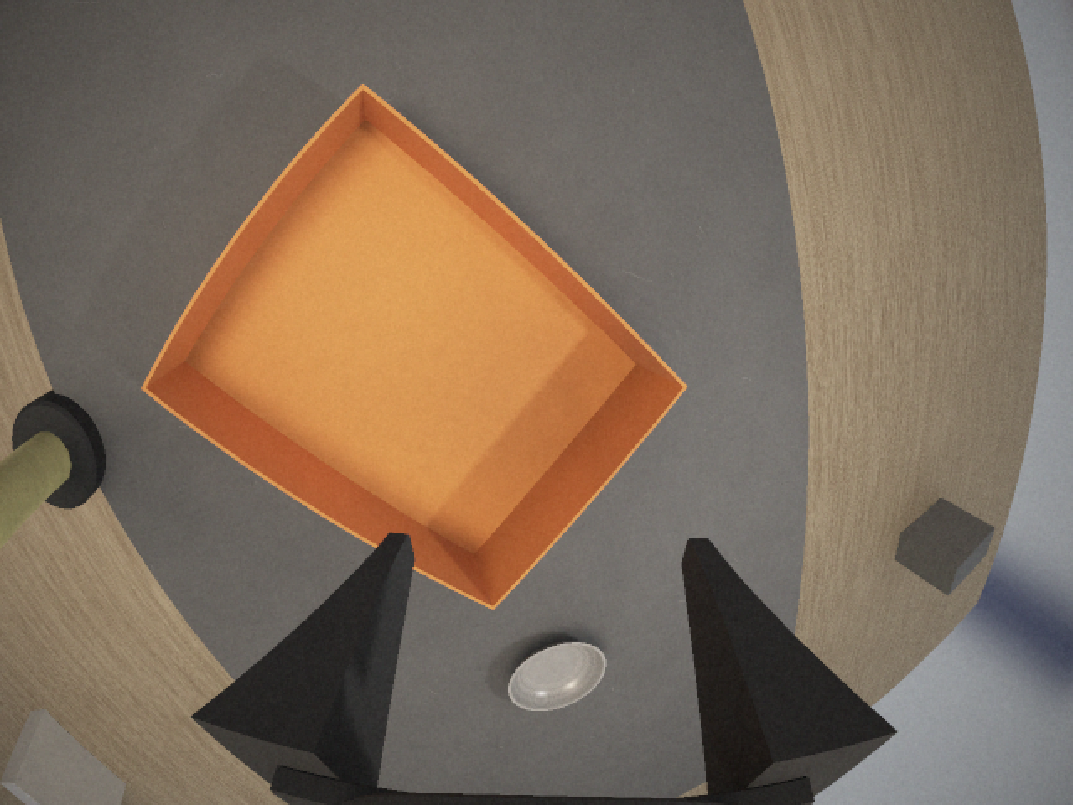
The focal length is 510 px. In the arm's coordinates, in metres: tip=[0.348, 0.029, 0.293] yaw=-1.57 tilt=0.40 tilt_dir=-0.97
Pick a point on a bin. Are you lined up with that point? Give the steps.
Bin: at (411, 358)
Going straight down, the gripper lands at: (434, 351)
Error right in the picture ≈ -0.016 m
Error up in the picture ≈ -0.004 m
Picture right, in the arm's axes = (cos(yaw), sin(yaw)) = (cos(-1.57), sin(-1.57)) = (0.001, -1.000)
Picture up, in the arm's axes = (-sin(yaw), cos(yaw)) = (1.000, 0.001)
Move = error right * picture right + error up * picture up = -0.016 * (0.001, -1.000) + (-0.004) * (1.000, 0.001) = (-0.004, 0.016) m
New position = tip + move = (0.348, 0.029) + (-0.004, 0.016) = (0.344, 0.045) m
Distance to move = sqrt((-0.004)^2 + 0.016^2) = 0.016 m
Lined up (within 0.02 m)? 0.016 < 0.02, so yes
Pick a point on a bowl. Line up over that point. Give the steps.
Bowl: at (557, 676)
Going straight down, the gripper lands at: (434, 351)
Error right in the picture ≈ 0.100 m
Error up in the picture ≈ -0.352 m
Picture right, in the arm's axes = (cos(yaw), sin(yaw)) = (cos(-1.57), sin(-1.57)) = (0.001, -1.000)
Picture up, in the arm's axes = (-sin(yaw), cos(yaw)) = (1.000, 0.001)
Move = error right * picture right + error up * picture up = 0.100 * (0.001, -1.000) + (-0.352) * (1.000, 0.001) = (-0.352, -0.100) m
New position = tip + move = (0.348, 0.029) + (-0.352, -0.100) = (-0.004, -0.071) m
Distance to move = sqrt((-0.352)^2 + (-0.100)^2) = 0.366 m
Lined up before moving (within 0.02 m)? 0.366 >= 0.02, so no
